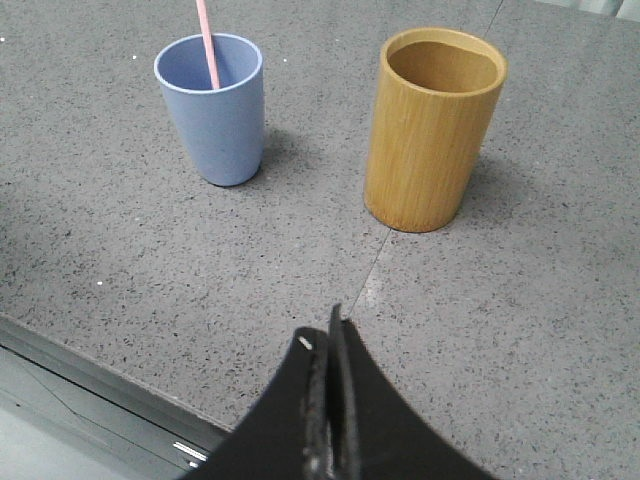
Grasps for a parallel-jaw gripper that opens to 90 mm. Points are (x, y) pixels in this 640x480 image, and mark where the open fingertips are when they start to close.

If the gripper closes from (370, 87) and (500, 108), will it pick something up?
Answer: Yes

